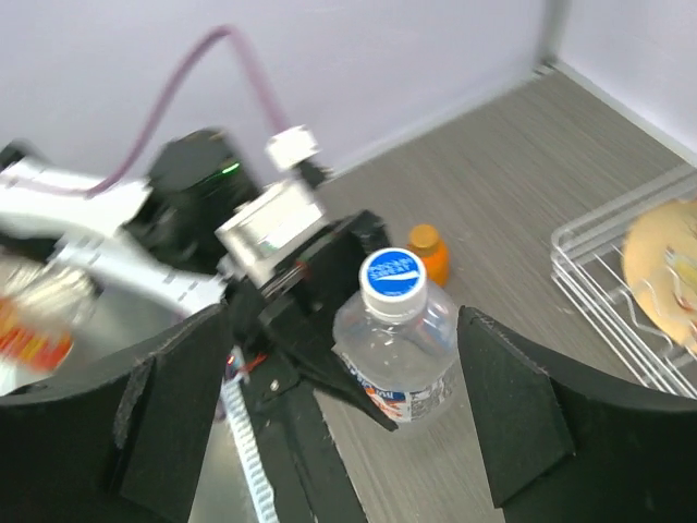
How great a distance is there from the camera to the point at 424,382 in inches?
8.72

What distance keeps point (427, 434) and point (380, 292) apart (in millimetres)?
436

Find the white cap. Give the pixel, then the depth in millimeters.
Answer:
(392,276), 189 millimeters

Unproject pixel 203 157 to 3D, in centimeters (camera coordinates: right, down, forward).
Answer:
(-9.6, -6.8, 27.8)

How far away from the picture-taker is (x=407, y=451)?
0.55 metres

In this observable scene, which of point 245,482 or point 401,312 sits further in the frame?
point 245,482

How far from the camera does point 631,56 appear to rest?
2.398ft

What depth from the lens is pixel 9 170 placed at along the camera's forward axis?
39.7cm

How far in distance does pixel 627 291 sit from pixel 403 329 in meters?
0.52

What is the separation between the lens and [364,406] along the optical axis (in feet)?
0.91

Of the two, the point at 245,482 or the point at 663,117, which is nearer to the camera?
the point at 245,482

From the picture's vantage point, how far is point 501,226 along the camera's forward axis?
69.0 cm

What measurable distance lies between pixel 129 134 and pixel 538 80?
759mm

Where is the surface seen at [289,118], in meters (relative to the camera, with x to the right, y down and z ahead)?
(-0.109, -0.255, 0.760)

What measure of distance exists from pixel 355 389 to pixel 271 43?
572 millimetres

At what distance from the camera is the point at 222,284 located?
1.771 ft

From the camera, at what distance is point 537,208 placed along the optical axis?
693mm

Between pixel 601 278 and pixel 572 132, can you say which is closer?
pixel 601 278
